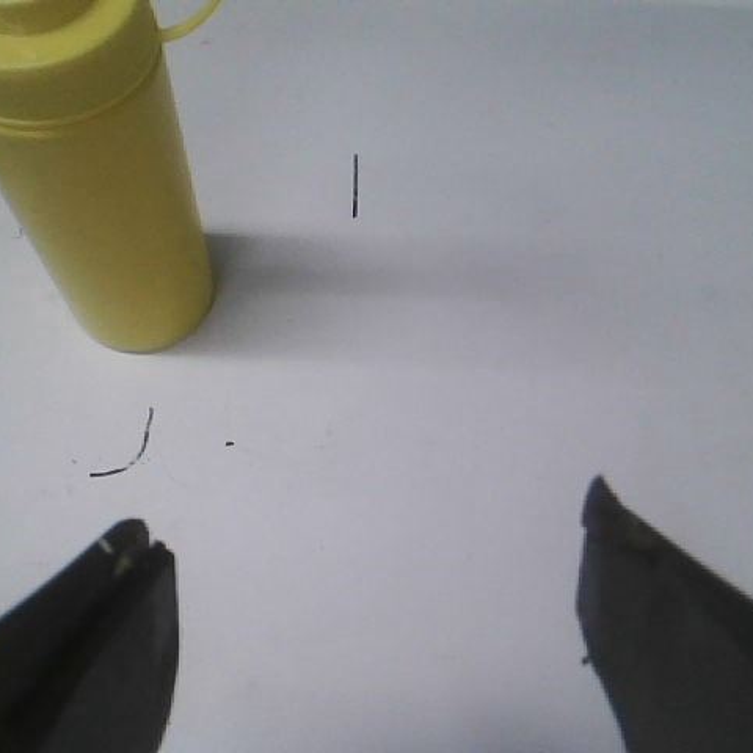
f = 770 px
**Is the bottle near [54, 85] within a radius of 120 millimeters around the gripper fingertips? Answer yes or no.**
No

